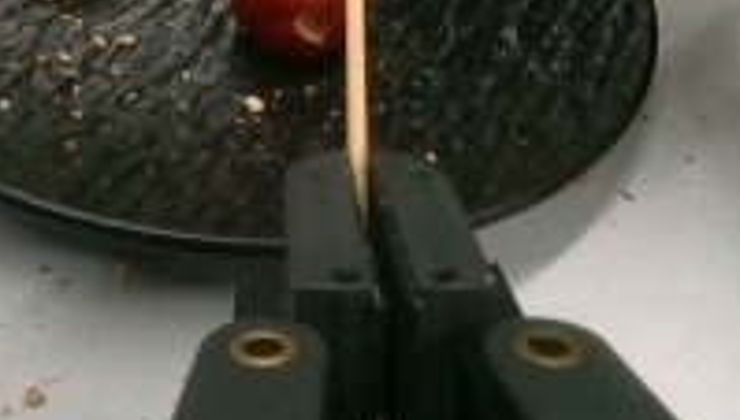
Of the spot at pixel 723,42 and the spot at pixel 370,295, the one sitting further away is the spot at pixel 723,42.
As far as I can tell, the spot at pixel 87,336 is 14.2 cm from the camera.
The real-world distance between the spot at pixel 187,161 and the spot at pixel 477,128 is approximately 6.2 cm.
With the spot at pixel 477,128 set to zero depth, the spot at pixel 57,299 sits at -3.0 cm.
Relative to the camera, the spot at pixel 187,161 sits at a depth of 15.4 cm.
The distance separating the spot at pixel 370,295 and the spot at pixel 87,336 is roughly 8.3 cm.
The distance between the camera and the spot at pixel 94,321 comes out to 14.4 cm.
